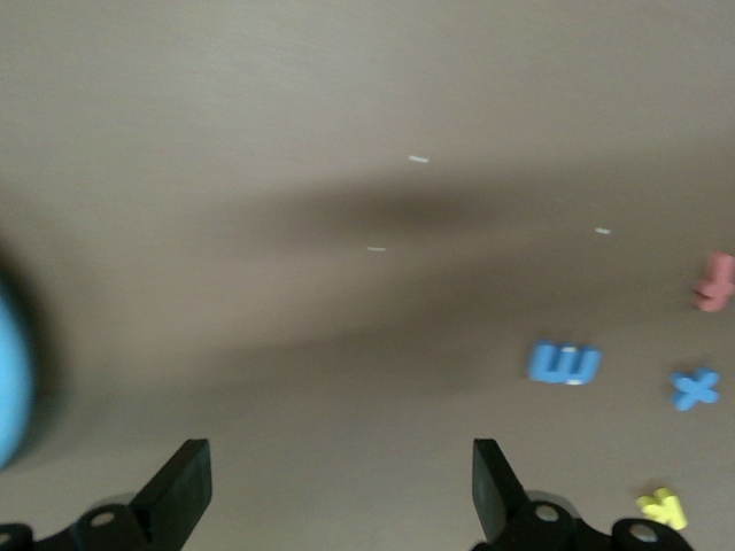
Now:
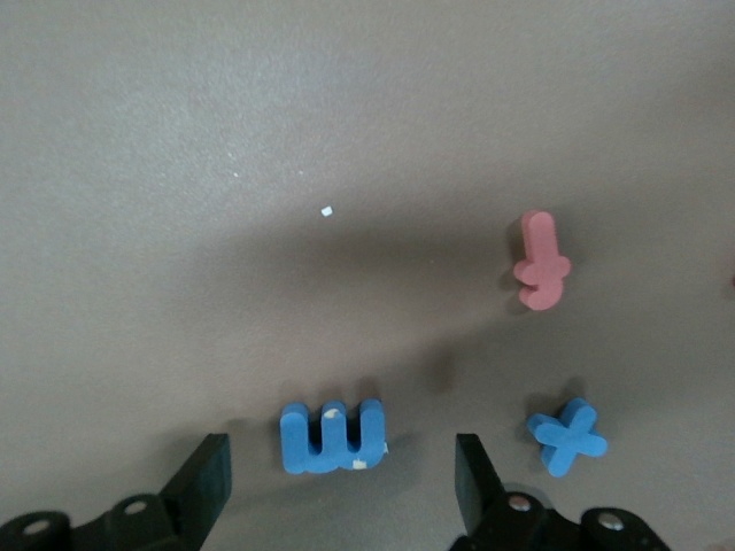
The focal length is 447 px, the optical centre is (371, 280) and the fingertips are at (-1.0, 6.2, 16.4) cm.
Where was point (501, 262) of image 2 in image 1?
[688, 276]
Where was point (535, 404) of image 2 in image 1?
[678, 365]
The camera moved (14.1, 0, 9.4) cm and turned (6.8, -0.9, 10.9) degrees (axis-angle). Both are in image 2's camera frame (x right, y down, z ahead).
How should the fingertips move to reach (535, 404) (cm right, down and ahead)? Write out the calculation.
Match in image 1: (678, 365)
Lens distortion: small
Corrected for the turn = (678, 365) rotated by (-6.8, 0.9, -10.9) degrees = (712, 359)
Parallax in x = 712 - 535 = 177 px
Pixels from centre = 712 - 371 = 341 px
Depth = (focal length × move right - pixels from centre × move ahead) / parallax = (447 × 14.1 - 341 × 9.4) / 177 = (6302.7 - 3205.4) / 177 = 3097.3 / 177 = 17.5 cm
Right of the camera = (x - centre x) × depth / focal length = (535 - 371) × 17.5 / 447 = 6.4 cm
Down from the camera = (y - centre y) × depth / focal length = (404 - 280) × 17.5 / 447 = 4.9 cm
Offset = (right, down, depth) - fingertips = (6.4, 4.9, 17.5) - (-1.0, 6.2, 16.4) = (7.4, -1.3, 1.1) cm
Between the fingers? no
